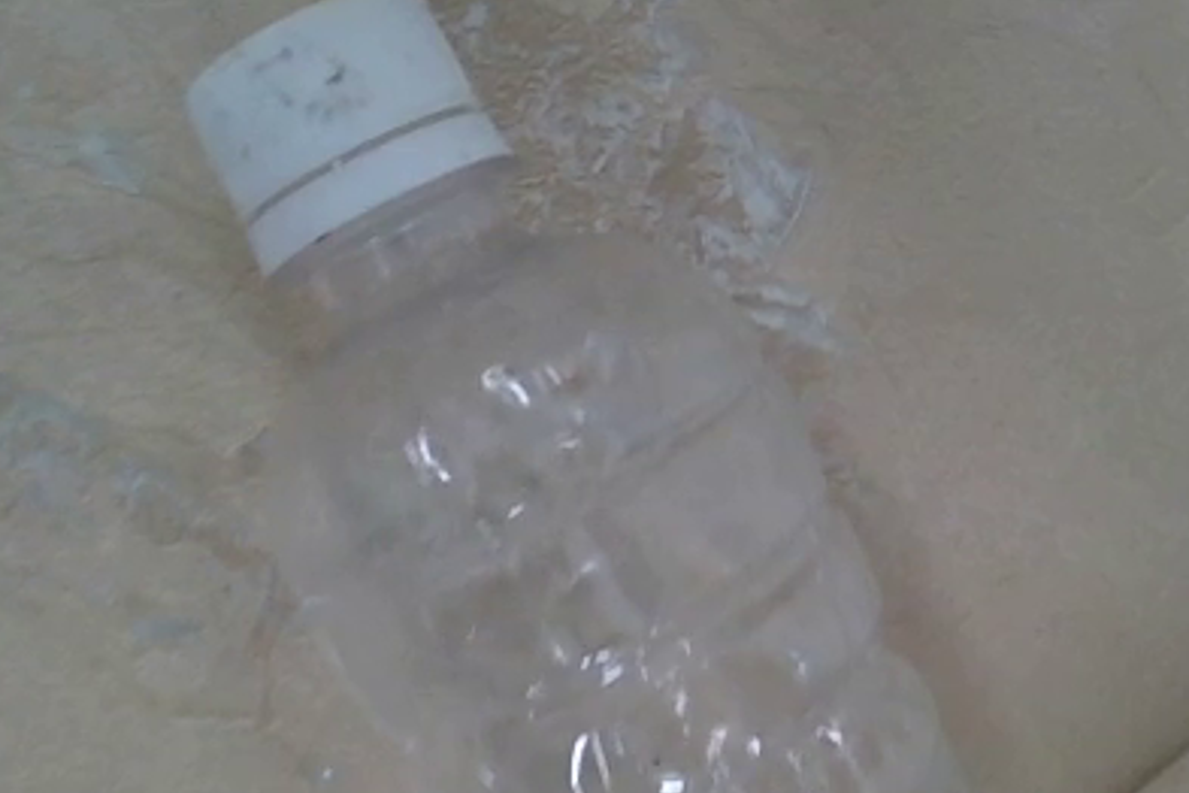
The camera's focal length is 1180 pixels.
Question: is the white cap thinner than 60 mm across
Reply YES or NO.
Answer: YES

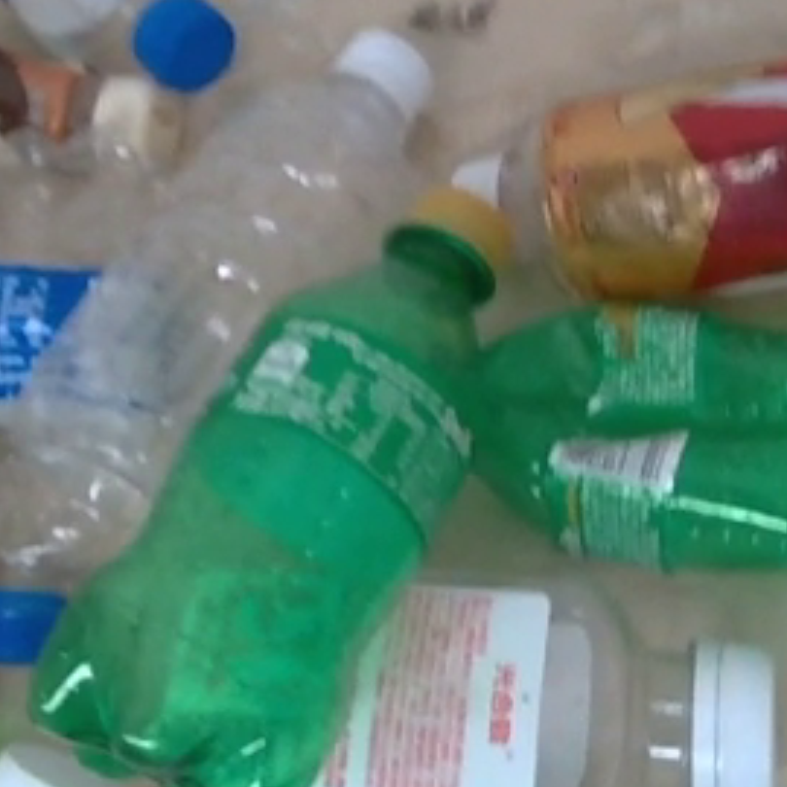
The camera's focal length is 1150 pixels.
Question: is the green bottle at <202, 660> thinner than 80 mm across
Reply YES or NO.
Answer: YES

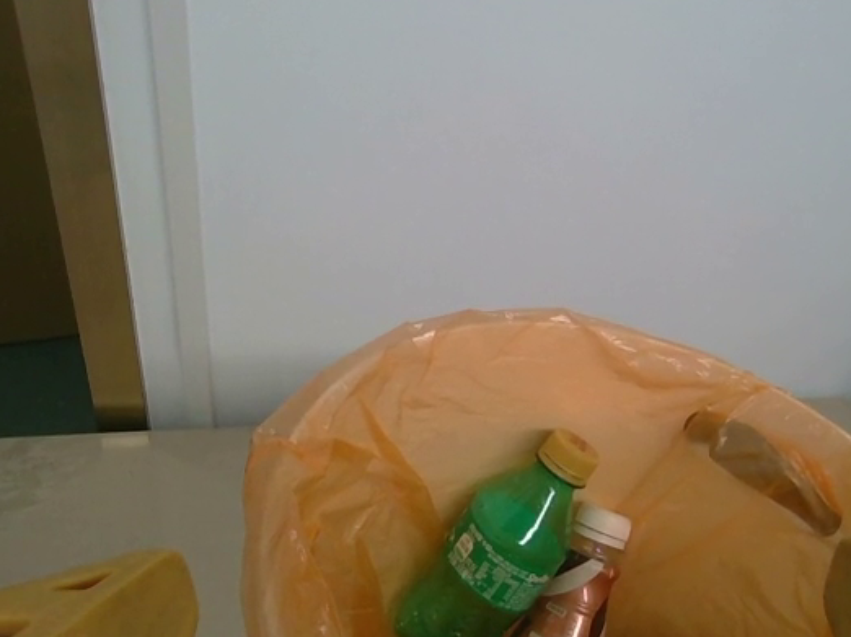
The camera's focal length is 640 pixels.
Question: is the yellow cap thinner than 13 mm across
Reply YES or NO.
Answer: NO

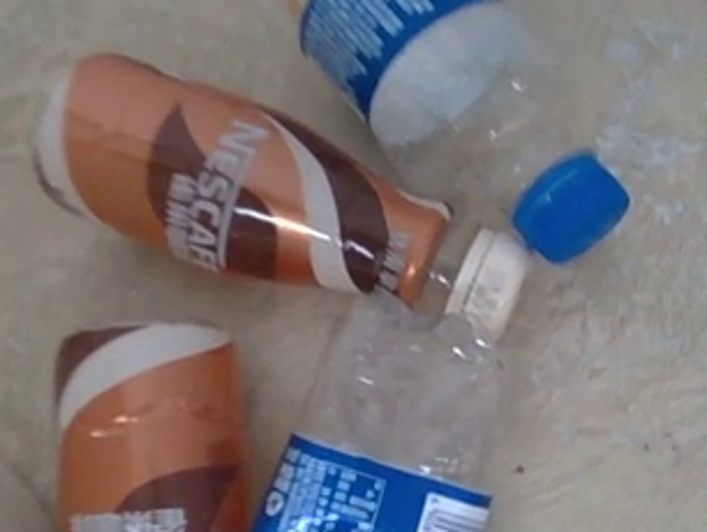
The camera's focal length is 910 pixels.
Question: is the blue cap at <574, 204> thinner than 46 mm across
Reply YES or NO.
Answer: YES

